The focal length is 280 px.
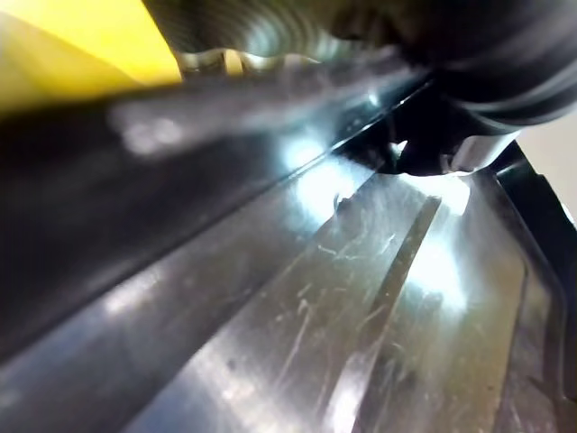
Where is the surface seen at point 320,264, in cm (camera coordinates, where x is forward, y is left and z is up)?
(8.0, -0.7, -0.9)

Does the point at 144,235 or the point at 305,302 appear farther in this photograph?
the point at 305,302

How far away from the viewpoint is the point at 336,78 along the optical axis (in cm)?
6.5

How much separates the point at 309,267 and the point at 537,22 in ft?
0.206

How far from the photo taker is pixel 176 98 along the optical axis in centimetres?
5.0

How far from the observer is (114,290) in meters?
0.051

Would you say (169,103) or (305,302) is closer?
(169,103)

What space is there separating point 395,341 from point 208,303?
61mm

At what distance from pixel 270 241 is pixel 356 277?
0.031 m

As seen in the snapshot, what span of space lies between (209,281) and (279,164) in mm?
34

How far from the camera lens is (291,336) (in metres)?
0.070

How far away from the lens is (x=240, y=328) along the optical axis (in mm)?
63

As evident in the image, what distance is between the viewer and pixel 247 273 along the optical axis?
0.066 meters

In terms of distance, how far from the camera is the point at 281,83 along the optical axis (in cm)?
6.1

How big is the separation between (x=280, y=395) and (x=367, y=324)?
34mm

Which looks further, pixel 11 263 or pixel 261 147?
pixel 261 147

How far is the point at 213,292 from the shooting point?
2.39 inches

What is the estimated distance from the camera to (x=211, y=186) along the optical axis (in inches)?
2.37

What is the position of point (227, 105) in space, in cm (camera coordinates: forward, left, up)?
(5.5, 1.3, 2.5)

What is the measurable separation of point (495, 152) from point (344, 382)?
74mm

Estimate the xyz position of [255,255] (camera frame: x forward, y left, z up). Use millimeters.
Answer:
(68, 10, -5)
